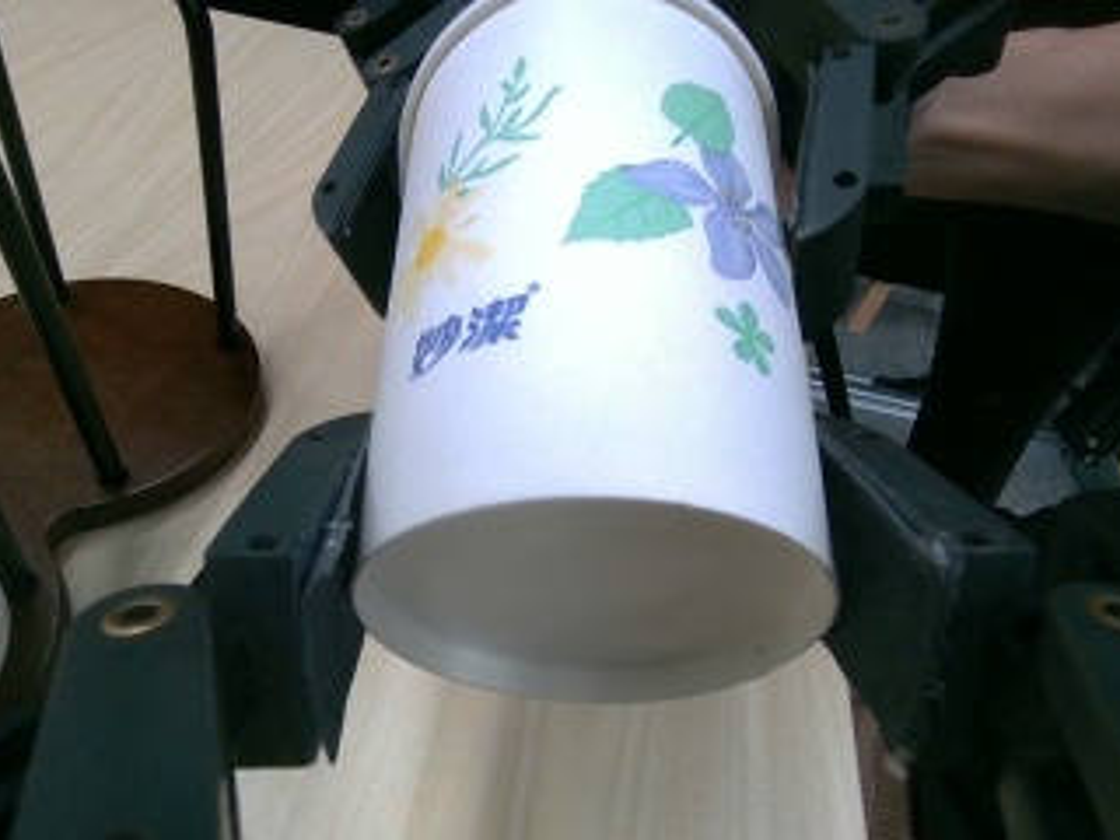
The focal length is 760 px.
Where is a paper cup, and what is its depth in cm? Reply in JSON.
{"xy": [596, 544], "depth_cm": 6.6}
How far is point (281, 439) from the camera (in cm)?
24.6
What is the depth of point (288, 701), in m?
0.069
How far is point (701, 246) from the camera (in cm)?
7.5
